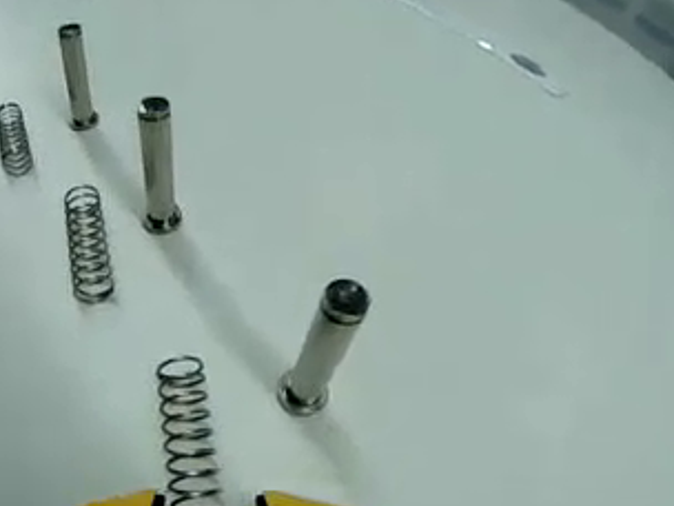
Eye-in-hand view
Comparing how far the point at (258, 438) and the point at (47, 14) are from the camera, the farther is the point at (47, 14).
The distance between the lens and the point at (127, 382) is 0.137 meters.
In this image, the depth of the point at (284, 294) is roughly 0.176 meters.
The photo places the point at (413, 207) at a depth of 0.226 meters.
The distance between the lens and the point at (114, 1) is 0.337 meters.
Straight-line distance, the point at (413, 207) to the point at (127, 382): 0.152 meters.
